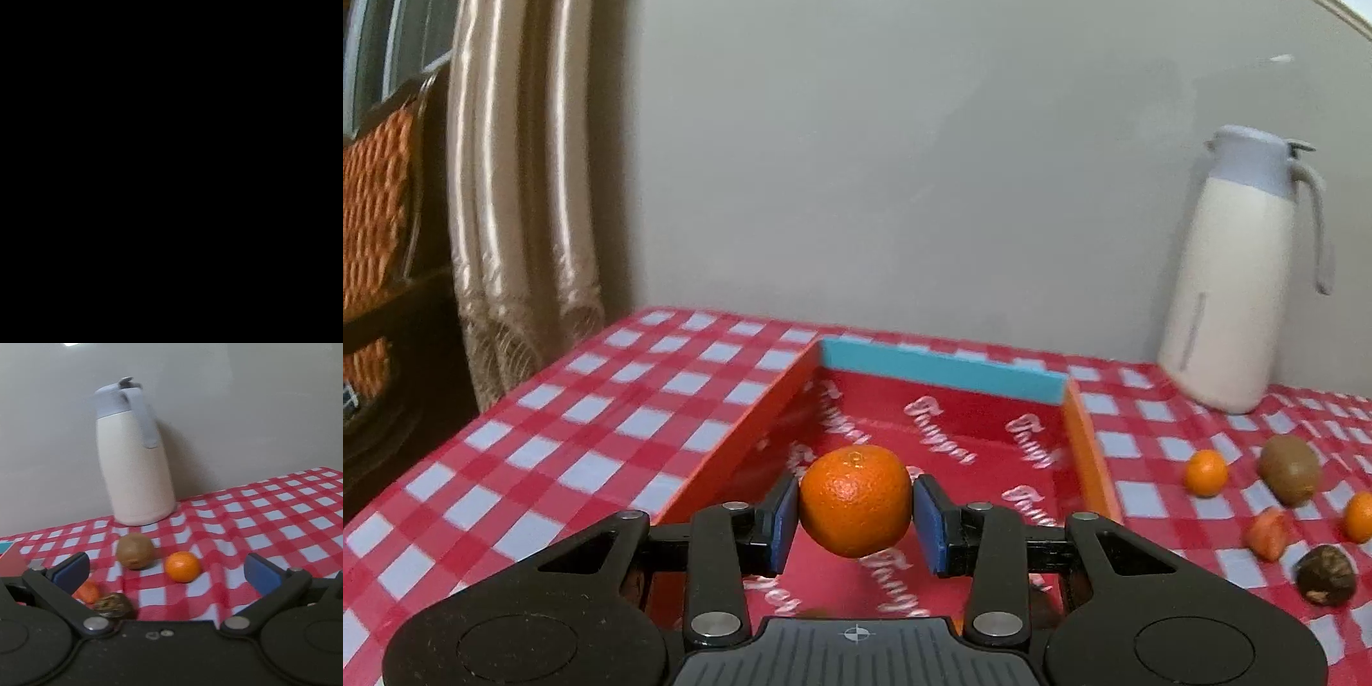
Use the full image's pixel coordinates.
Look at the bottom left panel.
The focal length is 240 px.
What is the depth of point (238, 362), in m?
0.48
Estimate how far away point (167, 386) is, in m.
0.49
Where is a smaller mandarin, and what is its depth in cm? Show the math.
Location: (182, 567)
Endpoints: (170, 555), (195, 579)
Apparent size = sqrt((195 - 170)**2 + (579 - 555)**2) = 35 px
True size ~ 3.9 cm
Depth = focal length * true size / apparent size = 240 * 3.9 / 35 = 26.7 cm
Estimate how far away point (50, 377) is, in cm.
45.6
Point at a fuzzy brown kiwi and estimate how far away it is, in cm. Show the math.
Location: (135, 551)
Endpoints: (115, 554), (157, 548)
Apparent size = sqrt((157 - 115)**2 + (554 - 548)**2) = 42 px
True size ~ 5.5 cm
Depth = focal length * true size / apparent size = 240 * 5.5 / 42 = 31.4 cm
